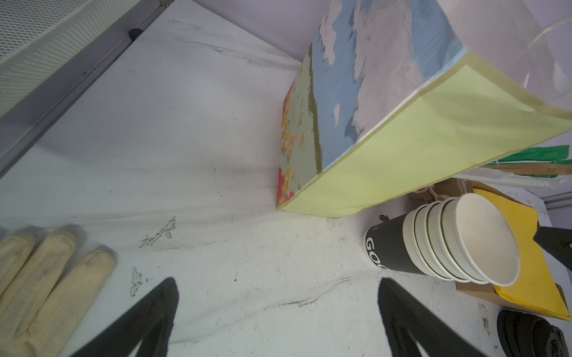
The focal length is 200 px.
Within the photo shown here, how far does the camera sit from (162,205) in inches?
10.52

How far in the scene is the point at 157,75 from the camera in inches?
13.06

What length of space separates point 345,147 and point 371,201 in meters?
0.123

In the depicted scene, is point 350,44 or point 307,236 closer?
point 350,44

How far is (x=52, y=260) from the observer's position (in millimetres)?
204

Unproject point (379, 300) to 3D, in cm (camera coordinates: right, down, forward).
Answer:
(4.7, 5.5, 9.6)

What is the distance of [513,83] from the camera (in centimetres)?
9.5

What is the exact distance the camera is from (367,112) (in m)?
0.139

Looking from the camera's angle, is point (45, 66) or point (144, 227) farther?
point (144, 227)

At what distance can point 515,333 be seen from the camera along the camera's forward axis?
0.356 m

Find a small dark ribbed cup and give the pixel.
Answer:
[526, 333]

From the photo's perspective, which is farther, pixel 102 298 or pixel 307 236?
pixel 307 236

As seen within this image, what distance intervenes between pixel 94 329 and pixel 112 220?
105mm

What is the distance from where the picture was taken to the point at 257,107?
37.6cm

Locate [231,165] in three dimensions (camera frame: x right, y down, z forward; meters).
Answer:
(-0.077, -0.014, 0.318)

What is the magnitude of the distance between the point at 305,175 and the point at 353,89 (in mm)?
100

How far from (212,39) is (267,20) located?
13.1cm

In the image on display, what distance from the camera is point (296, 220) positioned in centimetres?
32.2
